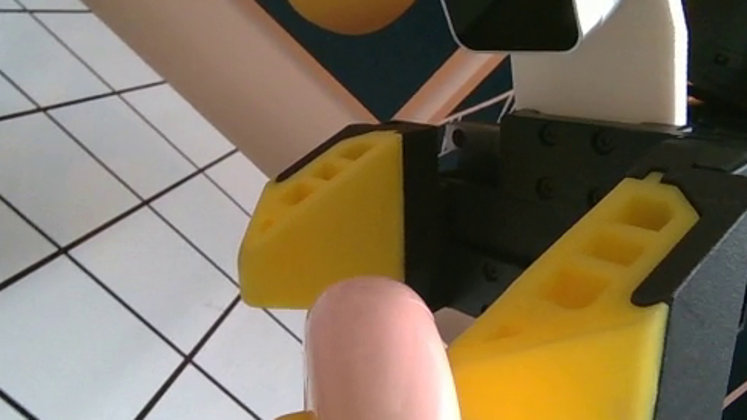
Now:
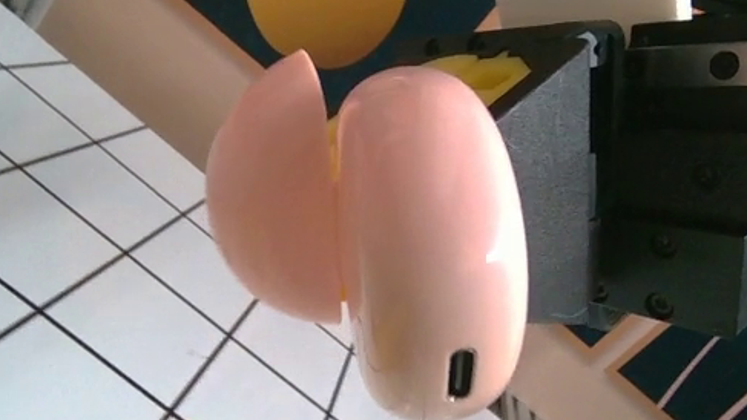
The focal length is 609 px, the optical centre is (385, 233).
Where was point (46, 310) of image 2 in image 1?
[70, 251]
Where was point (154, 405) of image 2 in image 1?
[173, 352]
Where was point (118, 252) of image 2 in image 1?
[139, 201]
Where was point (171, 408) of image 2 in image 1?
[188, 356]
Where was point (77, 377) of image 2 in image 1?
[100, 318]
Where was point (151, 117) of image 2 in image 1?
[170, 72]
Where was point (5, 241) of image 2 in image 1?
[30, 180]
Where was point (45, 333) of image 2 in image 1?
[69, 273]
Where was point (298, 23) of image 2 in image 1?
out of view
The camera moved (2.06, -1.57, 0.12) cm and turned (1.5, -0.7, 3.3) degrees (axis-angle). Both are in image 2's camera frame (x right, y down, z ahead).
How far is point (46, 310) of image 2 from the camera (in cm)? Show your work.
In image 1: (70, 251)
Lens distortion: small
With the camera's turn undone = (70, 251) rotated by (-1.5, 0.7, -3.3) degrees = (81, 285)
Disparity in x = 81 - 46 = 35 px
Pixels from centre = 81 - 385 = -304 px
Depth = (focal length × move right - pixels from centre × move ahead) / disparity = (609 × 2.06 - (-304) × 0.12) / 35 = (1254.54 - (-36.48)) / 35 = 1291.02 / 35 = 36.9 cm
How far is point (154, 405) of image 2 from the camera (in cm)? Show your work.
In image 1: (173, 352)
Lens distortion: small
With the camera's turn undone = (173, 352) rotated by (-1.5, 0.7, -3.3) degrees = (188, 380)
Disparity in x = 188 - 154 = 34 px
Pixels from centre = 188 - 385 = -197 px
Depth = (focal length × move right - pixels from centre × move ahead) / disparity = (609 × 2.06 - (-197) × 0.12) / 34 = (1254.54 - (-23.64)) / 34 = 1278.18 / 34 = 37.6 cm
